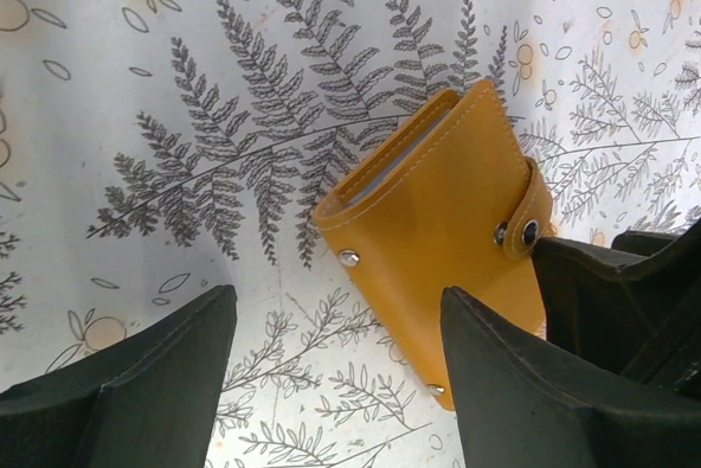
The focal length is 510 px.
Prompt: Give me the signed offset of the round metal snap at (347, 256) from the camera along each of the axes x forward, y left, z up, in inches.
Response: 6.3, 0.0, -0.3

